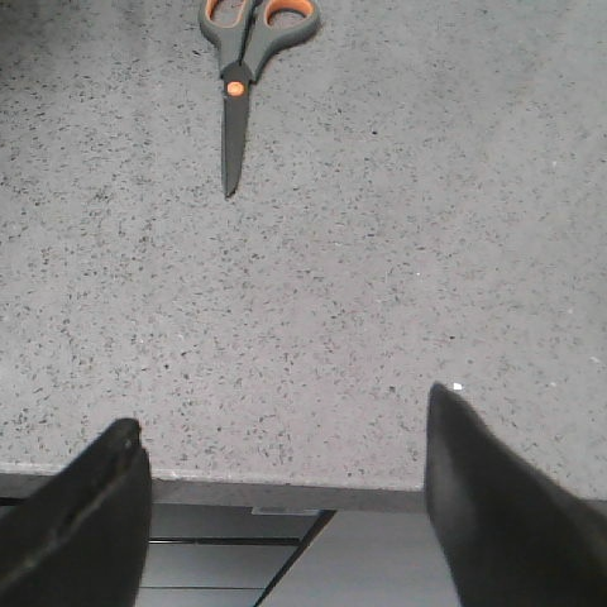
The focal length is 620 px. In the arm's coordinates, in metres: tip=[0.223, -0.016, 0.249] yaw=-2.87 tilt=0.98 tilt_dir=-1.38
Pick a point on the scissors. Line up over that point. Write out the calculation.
Scissors: pixel (245, 43)
Where the gripper would land: (250, 596)
Offset right in the picture ≈ -0.010 m
Offset up in the picture ≈ 0.321 m
Picture right, in the arm's axes = (cos(yaw), sin(yaw)) = (cos(-2.87), sin(-2.87)) = (-0.963, -0.268)
Picture up, in the arm's axes = (-sin(yaw), cos(yaw)) = (0.268, -0.963)
Move = offset right * picture right + offset up * picture up = -0.010 * (-0.963, -0.268) + 0.321 * (0.268, -0.963) = (0.096, -0.306) m
New position = tip + move = (0.223, -0.016) + (0.096, -0.306) = (0.319, -0.322) m
Distance to move = sqrt(0.096^2 + (-0.306)^2) = 0.321 m
Lined up before moving (within 0.02 m)? 0.321 >= 0.02, so no
